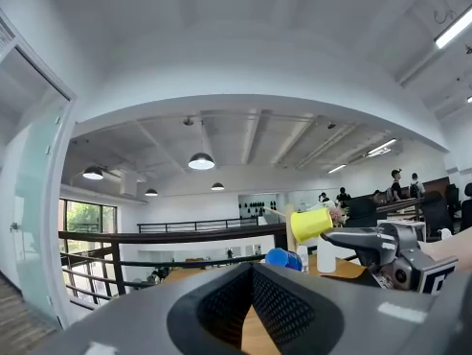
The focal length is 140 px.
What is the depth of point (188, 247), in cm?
635.9
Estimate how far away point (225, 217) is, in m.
6.70
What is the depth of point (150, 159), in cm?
465.7
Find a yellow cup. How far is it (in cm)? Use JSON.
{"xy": [308, 224], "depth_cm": 28.8}
